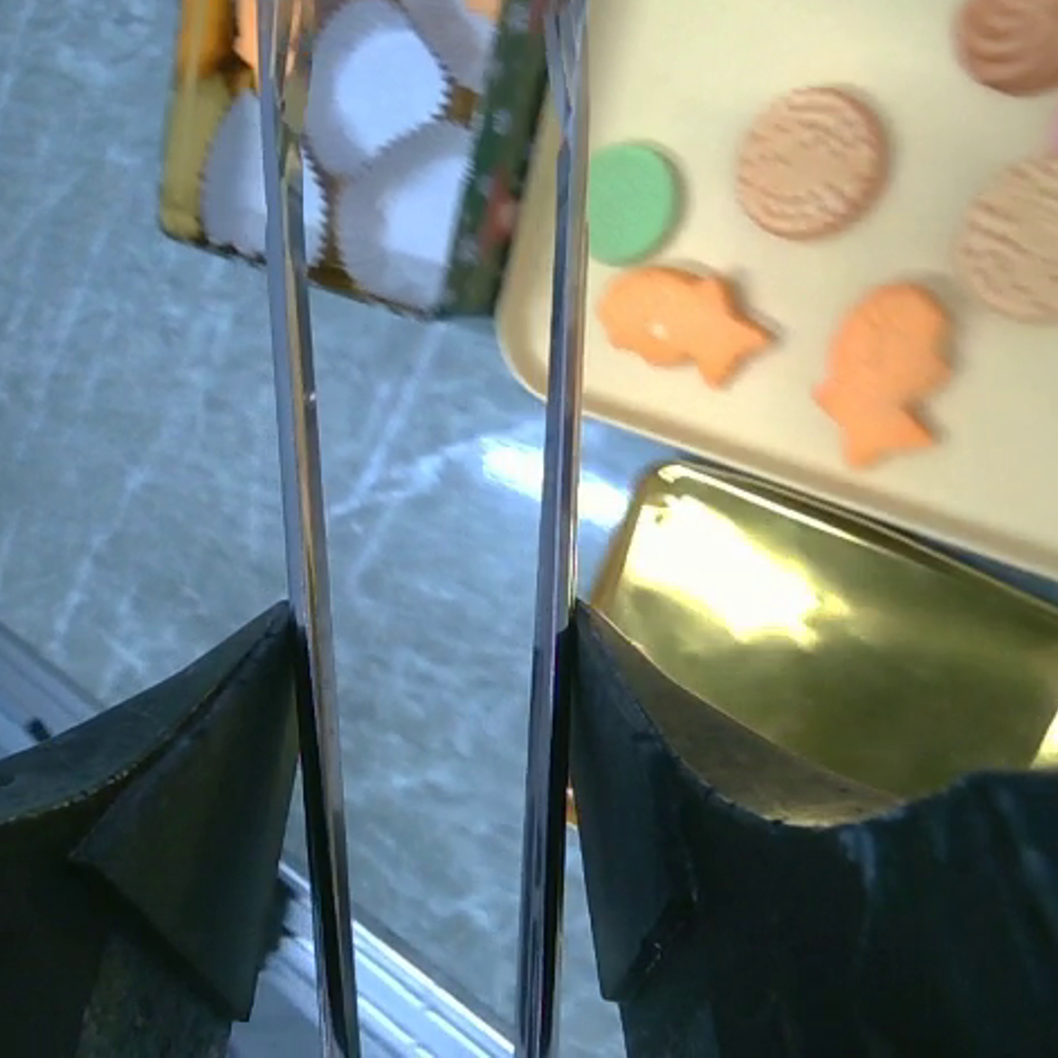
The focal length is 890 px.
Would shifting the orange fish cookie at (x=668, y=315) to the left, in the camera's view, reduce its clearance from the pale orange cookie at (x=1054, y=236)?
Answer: no
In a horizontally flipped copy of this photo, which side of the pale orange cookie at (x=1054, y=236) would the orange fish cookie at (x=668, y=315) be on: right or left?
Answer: right
